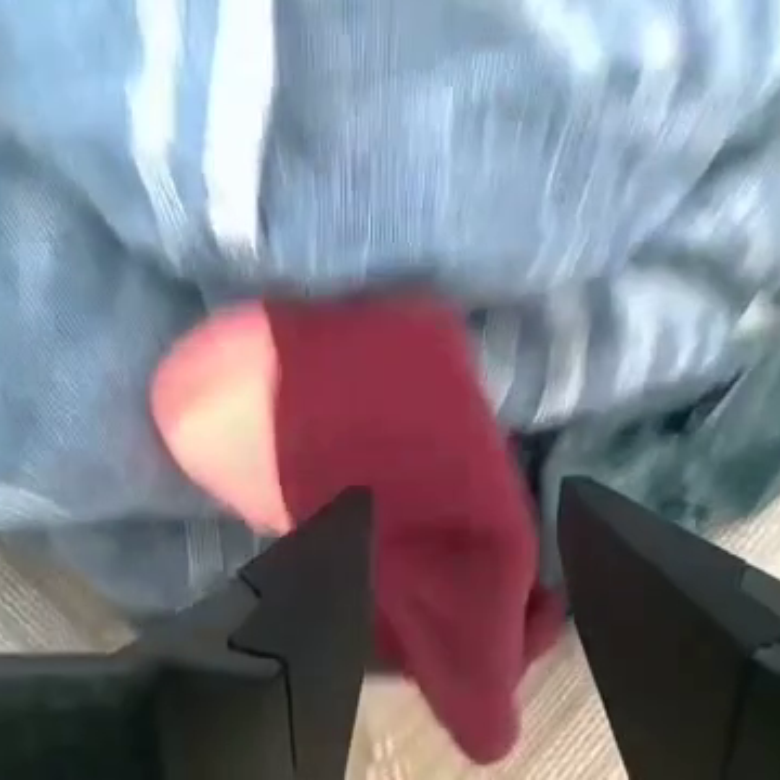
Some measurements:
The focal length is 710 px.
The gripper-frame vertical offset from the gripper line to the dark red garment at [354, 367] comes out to 1.5 centimeters up.
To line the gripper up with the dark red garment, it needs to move 2.0 centimeters to the left.
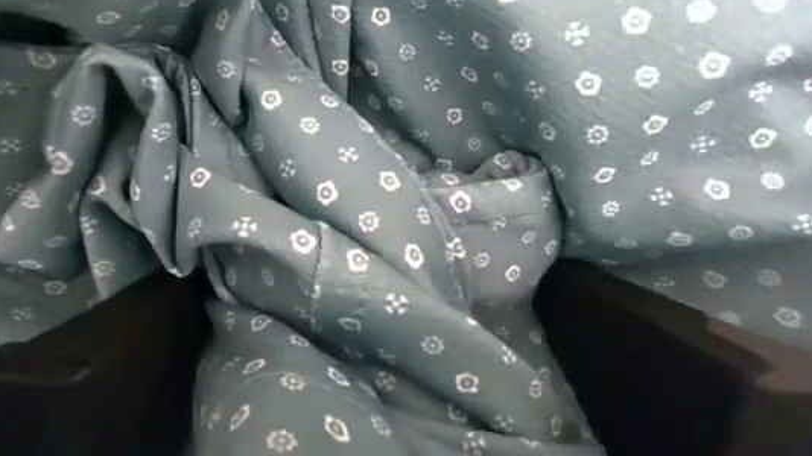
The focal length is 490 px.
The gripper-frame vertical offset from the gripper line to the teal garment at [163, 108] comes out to 3.9 centimeters up.
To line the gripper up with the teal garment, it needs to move 3.9 centimeters to the left.
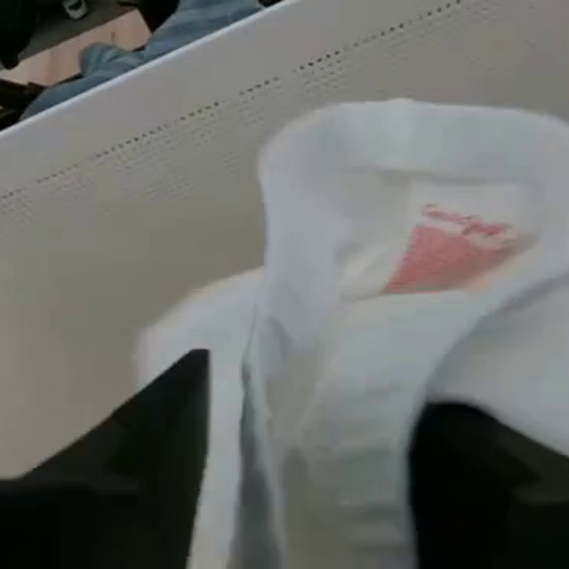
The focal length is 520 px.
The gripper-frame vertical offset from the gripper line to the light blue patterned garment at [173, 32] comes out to 10.1 centimeters up.
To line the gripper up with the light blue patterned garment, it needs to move 6.2 centimeters to the left.
